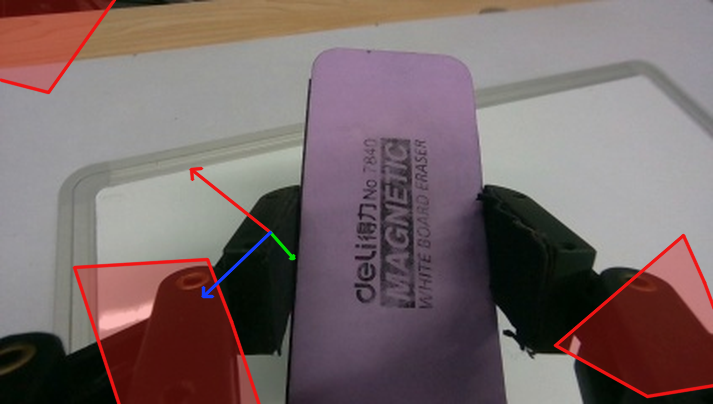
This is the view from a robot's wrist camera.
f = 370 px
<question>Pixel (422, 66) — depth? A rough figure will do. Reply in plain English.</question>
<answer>10 cm from the camera.</answer>
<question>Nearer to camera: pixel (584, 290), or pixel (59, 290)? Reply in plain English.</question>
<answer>Looks like pixel (584, 290).</answer>
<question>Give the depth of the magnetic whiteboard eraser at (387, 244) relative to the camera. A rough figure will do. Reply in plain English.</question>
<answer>Depth: 9 cm.</answer>
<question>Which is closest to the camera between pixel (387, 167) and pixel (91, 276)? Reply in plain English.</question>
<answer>It's pixel (387, 167).</answer>
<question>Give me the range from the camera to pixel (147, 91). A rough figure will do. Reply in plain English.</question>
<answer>Roughly 26 cm.</answer>
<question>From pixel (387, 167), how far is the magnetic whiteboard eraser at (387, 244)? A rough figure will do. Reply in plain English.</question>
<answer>Somewhere around 2 cm.</answer>
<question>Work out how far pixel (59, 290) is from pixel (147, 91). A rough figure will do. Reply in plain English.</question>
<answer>My estimate is 15 cm.</answer>
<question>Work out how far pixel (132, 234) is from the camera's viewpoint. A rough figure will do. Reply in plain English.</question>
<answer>I'd estimate 20 cm.</answer>
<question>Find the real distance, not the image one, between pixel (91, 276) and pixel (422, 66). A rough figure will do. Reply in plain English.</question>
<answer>19 cm or so.</answer>
